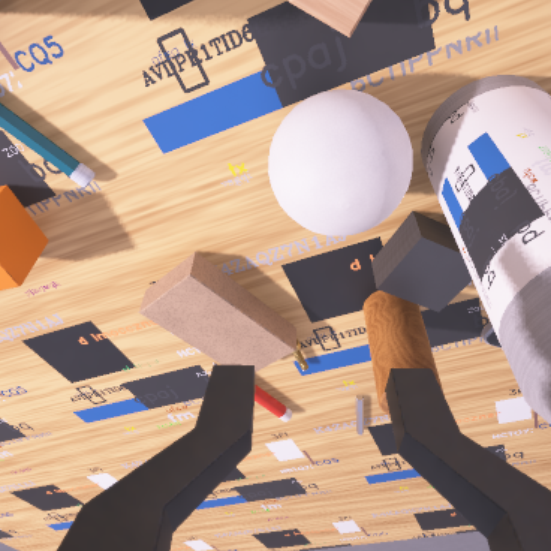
| range to the cylinder @ (396, 339) | 28.3cm. |
| closer one (the spot at pixel (81, 491), the ball @ (340, 162)) | The ball @ (340, 162). |
| the pencil @ (5, 117) range from camera | 23.0cm. |
| the box @ (217, 316) depth | 30.7cm. |
